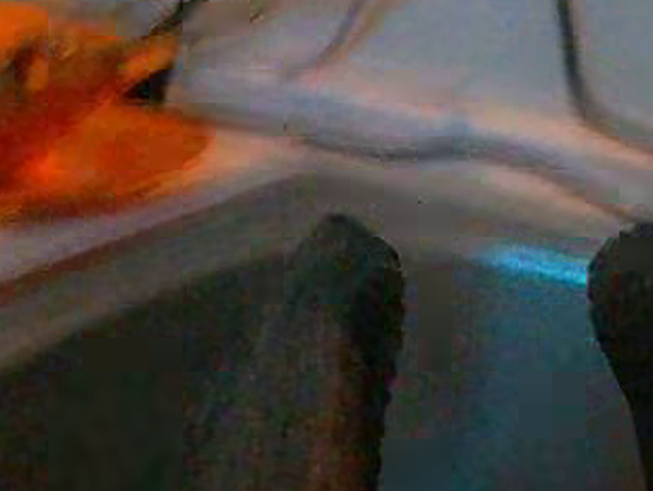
Input: How far does the camera sit from the spot at pixel (80,179)?
Output: 14.5 inches
Input: Please tell me the depth of the spot at pixel (496,215) as seen from the camera.
Output: 16.4 inches
Input: Is the separation between the spot at pixel (341,372) and the camera under 2 inches?
Output: no
Input: In this photo, does the spot at pixel (263,357) lie less than 6.5 inches from the point the shot was taken from?
Output: yes
